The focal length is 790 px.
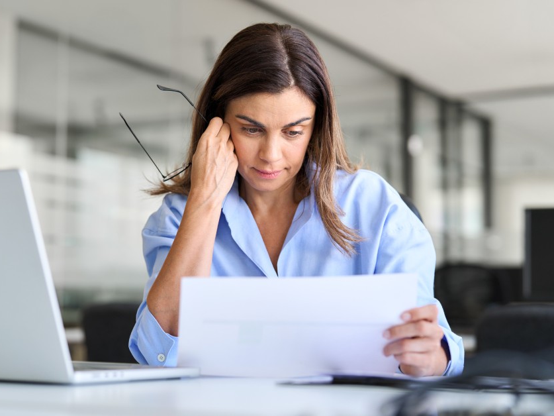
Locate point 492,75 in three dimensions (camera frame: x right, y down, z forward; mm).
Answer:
(1925, -1183, 7137)

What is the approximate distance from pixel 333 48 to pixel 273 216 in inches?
187

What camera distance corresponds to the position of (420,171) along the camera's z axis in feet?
25.1

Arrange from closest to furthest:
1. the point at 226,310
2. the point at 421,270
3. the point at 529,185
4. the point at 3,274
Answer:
the point at 3,274, the point at 226,310, the point at 421,270, the point at 529,185

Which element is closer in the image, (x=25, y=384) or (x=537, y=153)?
(x=25, y=384)

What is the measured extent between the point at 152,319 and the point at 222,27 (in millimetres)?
3651

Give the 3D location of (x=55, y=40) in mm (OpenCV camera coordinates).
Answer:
(-1136, -859, 3990)

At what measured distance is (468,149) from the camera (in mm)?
7926

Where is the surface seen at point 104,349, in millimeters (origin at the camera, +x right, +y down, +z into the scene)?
(-600, 491, 2703)

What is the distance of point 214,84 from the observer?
1.74 m

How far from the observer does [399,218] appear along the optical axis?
158 cm

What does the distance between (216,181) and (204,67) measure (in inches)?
127

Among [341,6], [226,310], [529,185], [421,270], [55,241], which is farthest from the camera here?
[529,185]

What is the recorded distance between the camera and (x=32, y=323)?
0.89m

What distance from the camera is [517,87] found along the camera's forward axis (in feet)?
24.4

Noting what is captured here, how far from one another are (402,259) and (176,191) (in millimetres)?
556

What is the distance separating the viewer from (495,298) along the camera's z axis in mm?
4108

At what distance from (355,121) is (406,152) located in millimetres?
1098

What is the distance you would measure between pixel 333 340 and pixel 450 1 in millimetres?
4758

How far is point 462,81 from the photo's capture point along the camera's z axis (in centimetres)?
740

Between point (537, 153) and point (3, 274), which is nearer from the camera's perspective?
point (3, 274)

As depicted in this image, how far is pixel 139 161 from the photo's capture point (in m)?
4.26

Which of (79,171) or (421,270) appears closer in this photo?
(421,270)
